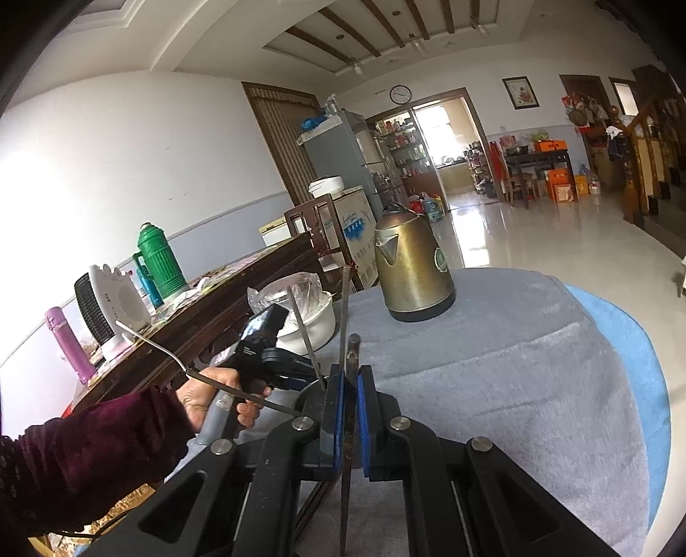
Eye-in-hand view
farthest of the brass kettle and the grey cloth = The brass kettle
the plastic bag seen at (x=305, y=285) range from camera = 559 mm
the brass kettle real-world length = 245 mm
